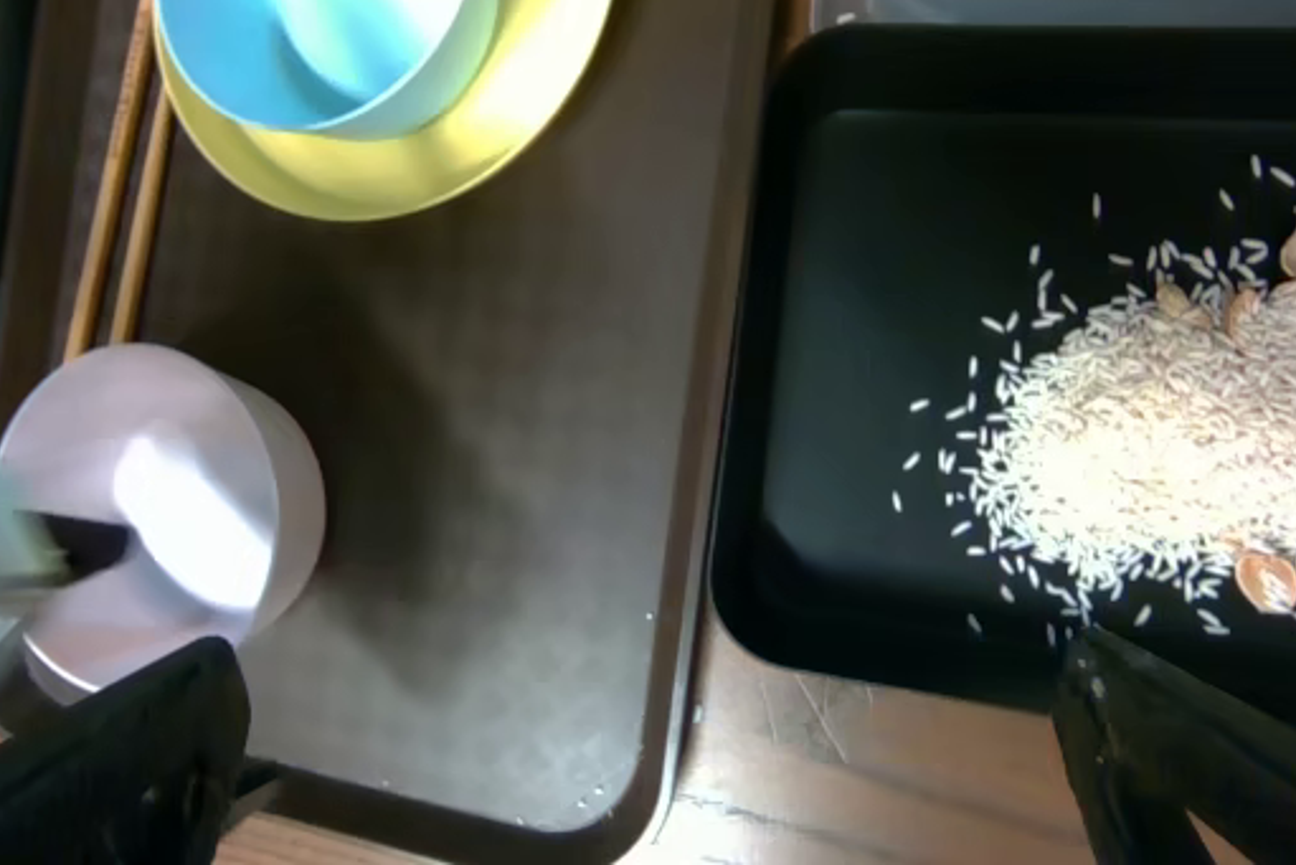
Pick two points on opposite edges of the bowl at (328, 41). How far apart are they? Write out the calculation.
True span ≈ 10.9 cm
Opposite edges: (166, 45), (488, 45)
Span in the image = 488 − 166 = 322 px
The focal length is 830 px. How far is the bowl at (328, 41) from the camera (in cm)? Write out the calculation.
Depth = focal length × true span ÷ span in the image = 830 × 10.9 ÷ 322 = 28.1 cm
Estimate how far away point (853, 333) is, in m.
0.271
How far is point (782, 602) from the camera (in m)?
0.274
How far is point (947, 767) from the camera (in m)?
0.262
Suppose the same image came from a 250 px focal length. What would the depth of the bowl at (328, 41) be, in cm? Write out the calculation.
Depth = focal length × true span ÷ span in the image = 250 × 10.9 ÷ 322 = 8.5 cm
